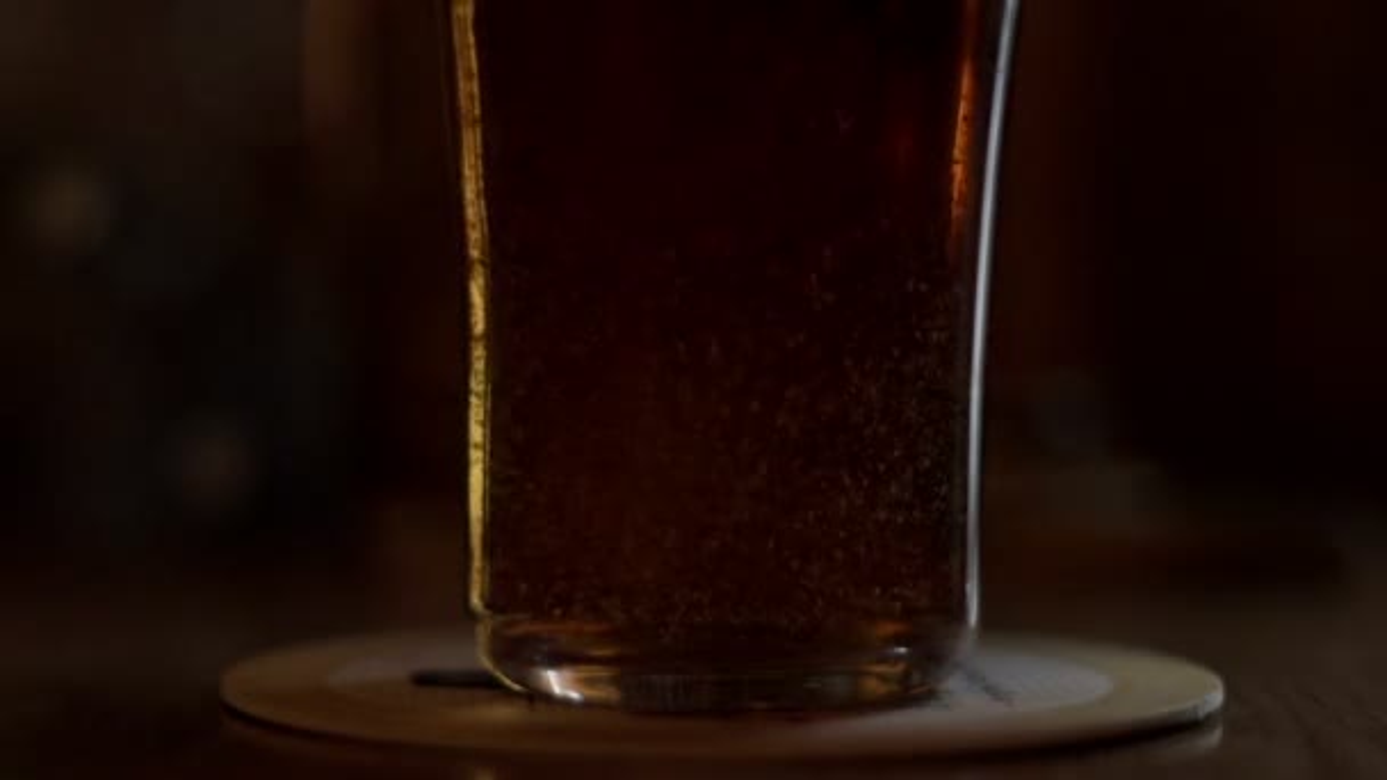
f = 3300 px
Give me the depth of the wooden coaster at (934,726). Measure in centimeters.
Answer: Approximately 33.6 centimeters.
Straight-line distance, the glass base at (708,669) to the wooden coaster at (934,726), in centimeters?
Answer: Approximately 2.8 centimeters.
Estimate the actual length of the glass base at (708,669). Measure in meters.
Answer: Approximately 0.049 meters.
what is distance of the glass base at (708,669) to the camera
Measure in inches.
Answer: Approximately 13.8 inches.
